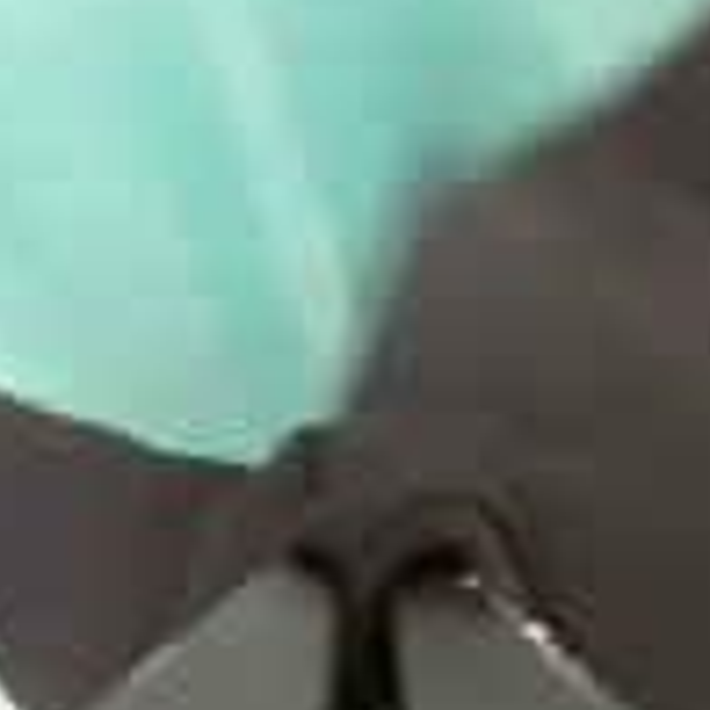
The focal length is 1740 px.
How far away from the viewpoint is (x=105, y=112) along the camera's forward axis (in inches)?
20.86

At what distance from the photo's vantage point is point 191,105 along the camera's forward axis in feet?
1.743

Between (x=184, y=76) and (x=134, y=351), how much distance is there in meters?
0.086

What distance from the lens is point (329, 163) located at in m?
0.530

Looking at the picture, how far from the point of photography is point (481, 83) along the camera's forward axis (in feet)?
1.744

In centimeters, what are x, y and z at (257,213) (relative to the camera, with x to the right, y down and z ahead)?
(-3.0, -4.3, 52.7)

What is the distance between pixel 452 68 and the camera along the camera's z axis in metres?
0.535

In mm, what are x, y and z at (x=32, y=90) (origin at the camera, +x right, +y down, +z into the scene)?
(-98, -81, 530)

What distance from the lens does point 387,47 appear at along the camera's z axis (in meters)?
0.536

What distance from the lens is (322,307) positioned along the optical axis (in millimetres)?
515

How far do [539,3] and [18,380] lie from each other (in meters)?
0.192

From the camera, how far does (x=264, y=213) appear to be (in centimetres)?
52.4

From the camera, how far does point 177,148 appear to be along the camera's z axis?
52.9 cm

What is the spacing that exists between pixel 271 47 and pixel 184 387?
0.357 ft

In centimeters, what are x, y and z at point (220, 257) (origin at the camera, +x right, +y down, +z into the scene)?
(-4.0, -2.9, 52.4)
